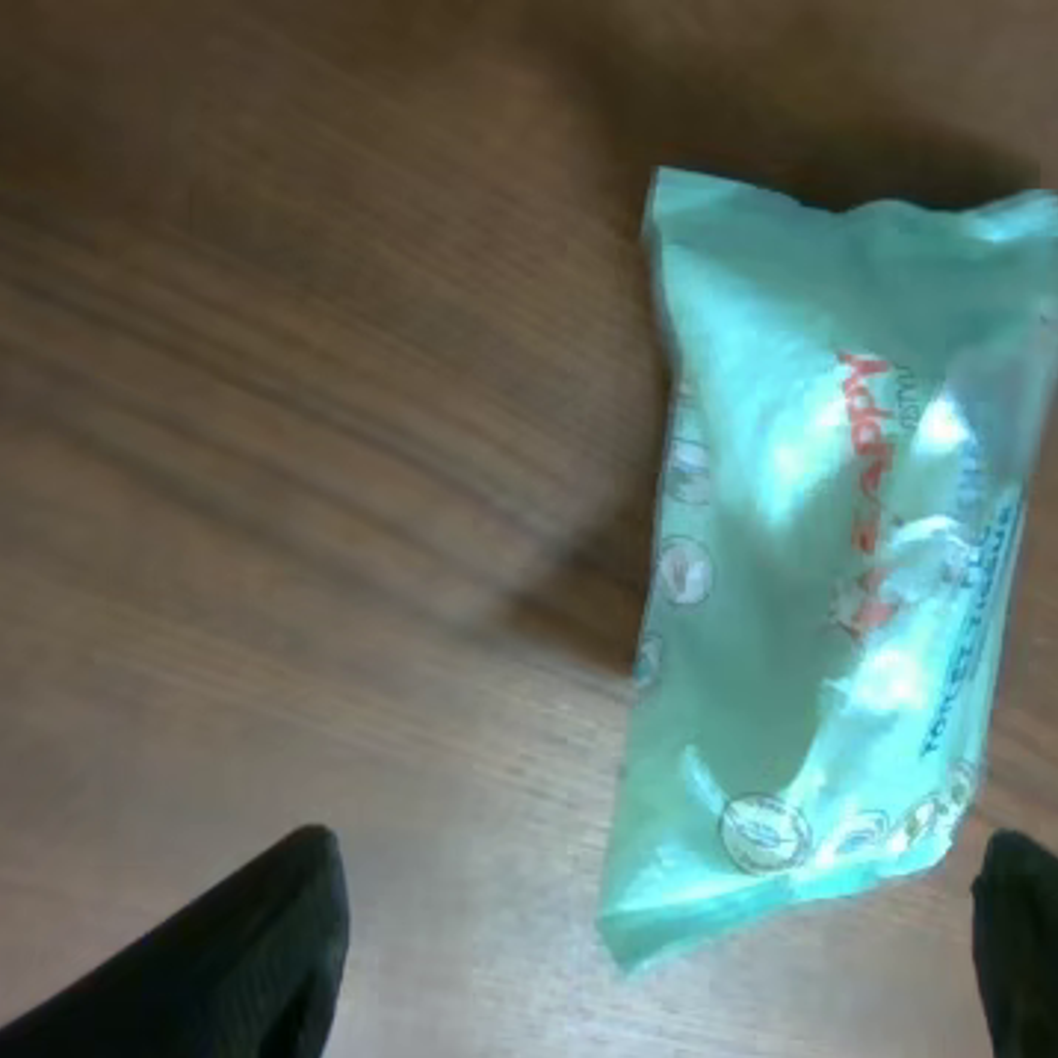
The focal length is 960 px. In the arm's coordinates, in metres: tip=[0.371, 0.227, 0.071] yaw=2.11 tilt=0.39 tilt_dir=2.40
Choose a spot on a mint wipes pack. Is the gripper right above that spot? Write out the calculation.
Mint wipes pack: pixel (861, 323)
Spot straight below the gripper: (489, 599)
Gap right in the picture: about 0.046 m
Gap up in the picture: about 0.048 m
Picture right, in the arm's axes = (cos(yaw), sin(yaw)) = (cos(2.11), sin(2.11)) = (-0.513, 0.858)
Picture up, in the arm's axes = (-sin(yaw), cos(yaw)) = (-0.858, -0.513)
Move = gap right * picture right + gap up * picture up = 0.046 * (-0.513, 0.858) + 0.048 * (-0.858, -0.513) = (-0.065, 0.015) m
New position = tip + move = (0.371, 0.227) + (-0.065, 0.015) = (0.306, 0.242) m
Length of the move = sqrt((-0.065)^2 + 0.015^2) = 0.067 m
Lined up (within 0.02 m)? 0.067 >= 0.02, so no
